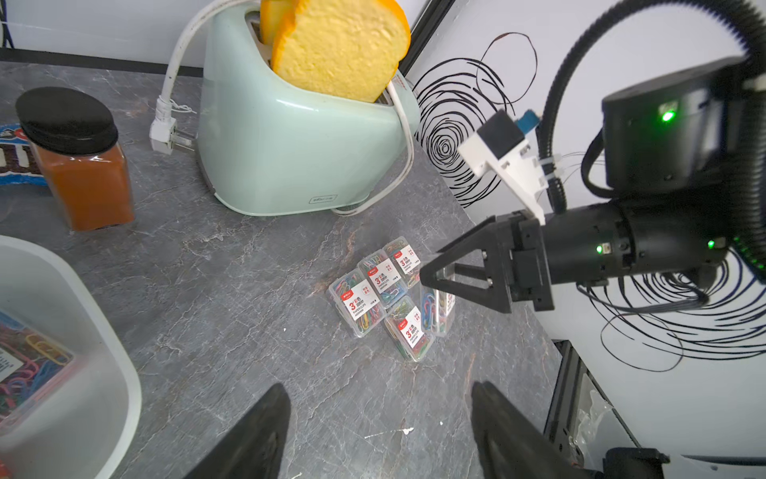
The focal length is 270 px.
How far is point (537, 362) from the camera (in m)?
0.52
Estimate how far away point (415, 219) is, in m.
0.51
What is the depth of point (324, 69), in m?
0.23
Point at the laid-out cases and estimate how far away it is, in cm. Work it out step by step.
Location: (376, 289)
Endpoints: (369, 254), (398, 300)
Size in the image = √((398 − 369)² + (300 − 254)²) = 54 px
True size ≈ 7.2 cm
Depth = focal length × true size / size in the image = 270 × 7.2 / 54 = 36.0 cm
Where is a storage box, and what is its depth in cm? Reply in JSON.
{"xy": [124, 373], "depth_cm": 16.3}
